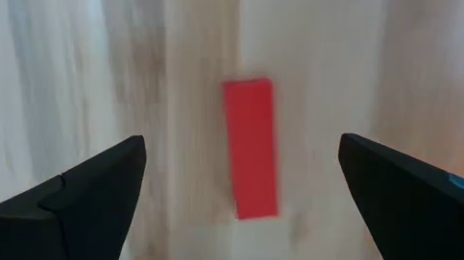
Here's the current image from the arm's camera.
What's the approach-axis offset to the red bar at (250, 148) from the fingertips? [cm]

7.1 centimetres

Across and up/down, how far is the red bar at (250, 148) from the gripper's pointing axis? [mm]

Right: 12 millimetres / down: 39 millimetres

